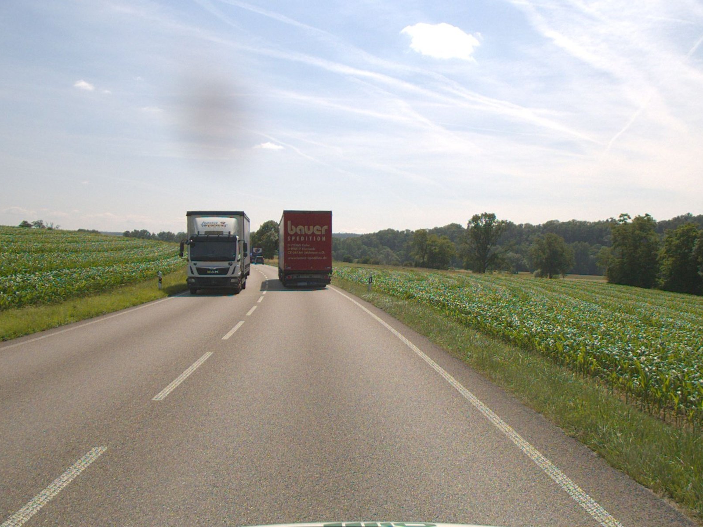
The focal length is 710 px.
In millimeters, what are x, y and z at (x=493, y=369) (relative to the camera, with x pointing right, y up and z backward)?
(1971, -1406, -9867)

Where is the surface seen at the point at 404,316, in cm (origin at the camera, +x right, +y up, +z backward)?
(137, -132, -1844)

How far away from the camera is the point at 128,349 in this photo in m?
12.1

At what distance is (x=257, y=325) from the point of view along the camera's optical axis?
16.6 metres

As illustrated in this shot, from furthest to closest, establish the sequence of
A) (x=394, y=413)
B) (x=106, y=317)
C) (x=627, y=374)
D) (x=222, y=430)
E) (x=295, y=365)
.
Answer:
(x=106, y=317) → (x=627, y=374) → (x=295, y=365) → (x=394, y=413) → (x=222, y=430)

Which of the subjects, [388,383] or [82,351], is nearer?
[388,383]

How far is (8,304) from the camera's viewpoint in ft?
67.6

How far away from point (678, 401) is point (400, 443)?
810 cm

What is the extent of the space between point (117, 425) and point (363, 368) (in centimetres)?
430

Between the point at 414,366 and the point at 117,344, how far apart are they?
5686 mm

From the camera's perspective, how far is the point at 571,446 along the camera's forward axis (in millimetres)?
6064

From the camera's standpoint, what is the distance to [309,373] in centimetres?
971

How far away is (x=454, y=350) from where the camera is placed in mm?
12143

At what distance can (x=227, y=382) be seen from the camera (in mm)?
8859

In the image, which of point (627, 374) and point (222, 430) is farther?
point (627, 374)

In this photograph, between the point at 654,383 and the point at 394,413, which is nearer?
the point at 394,413

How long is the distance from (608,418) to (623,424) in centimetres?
14

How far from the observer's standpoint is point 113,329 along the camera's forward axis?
15.8 m

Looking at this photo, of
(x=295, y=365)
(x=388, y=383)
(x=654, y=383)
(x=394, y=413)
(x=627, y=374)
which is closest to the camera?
(x=394, y=413)

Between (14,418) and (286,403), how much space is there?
269cm

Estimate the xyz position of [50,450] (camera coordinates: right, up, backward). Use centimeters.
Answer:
(-244, -145, -572)

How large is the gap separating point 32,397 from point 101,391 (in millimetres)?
746

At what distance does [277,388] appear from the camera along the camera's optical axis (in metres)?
8.47
